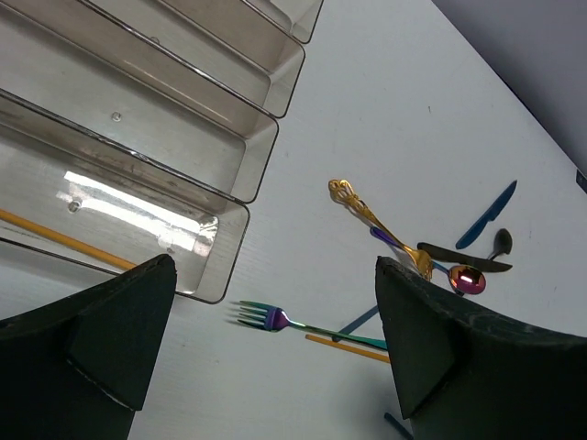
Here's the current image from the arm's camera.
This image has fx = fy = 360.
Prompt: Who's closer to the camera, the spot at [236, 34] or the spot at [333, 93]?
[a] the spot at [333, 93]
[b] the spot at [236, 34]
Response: b

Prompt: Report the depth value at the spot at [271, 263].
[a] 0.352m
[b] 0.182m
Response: a

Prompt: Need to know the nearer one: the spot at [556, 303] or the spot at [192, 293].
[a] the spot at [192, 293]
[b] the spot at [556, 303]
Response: a

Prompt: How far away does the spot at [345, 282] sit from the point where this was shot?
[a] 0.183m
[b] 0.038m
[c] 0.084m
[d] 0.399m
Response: d

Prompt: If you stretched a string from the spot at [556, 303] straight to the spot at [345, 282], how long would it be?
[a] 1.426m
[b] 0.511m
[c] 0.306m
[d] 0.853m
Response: b

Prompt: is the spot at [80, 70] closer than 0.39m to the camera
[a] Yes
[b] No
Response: a

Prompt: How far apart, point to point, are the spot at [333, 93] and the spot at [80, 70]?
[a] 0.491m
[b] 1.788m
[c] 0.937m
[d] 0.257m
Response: d

